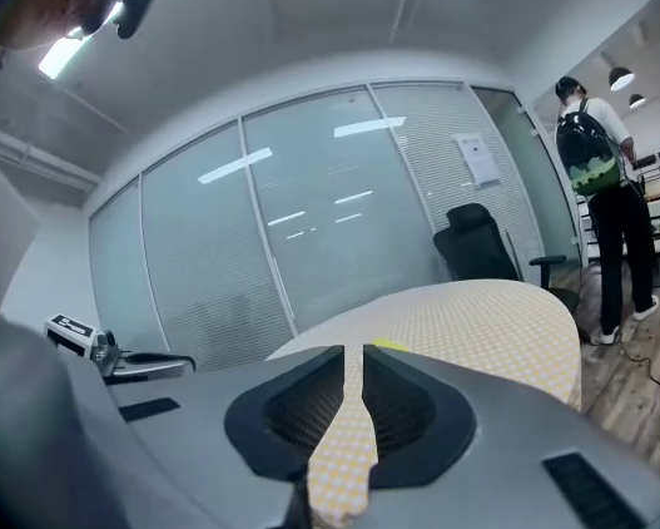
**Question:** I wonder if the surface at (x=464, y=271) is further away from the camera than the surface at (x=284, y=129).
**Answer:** no

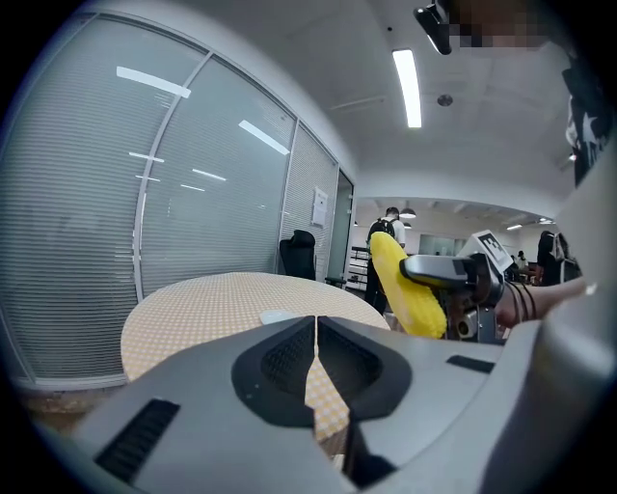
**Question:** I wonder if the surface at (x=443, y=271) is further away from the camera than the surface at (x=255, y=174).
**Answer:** no

